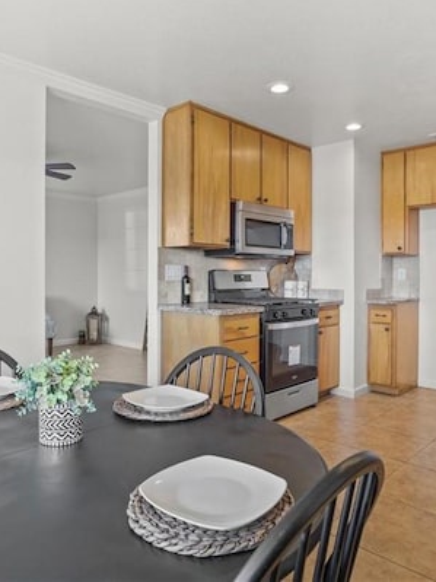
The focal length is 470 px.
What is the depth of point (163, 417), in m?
1.449
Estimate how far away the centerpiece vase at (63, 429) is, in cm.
123.1
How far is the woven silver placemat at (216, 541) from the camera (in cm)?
81.1
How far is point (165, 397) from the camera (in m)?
1.579
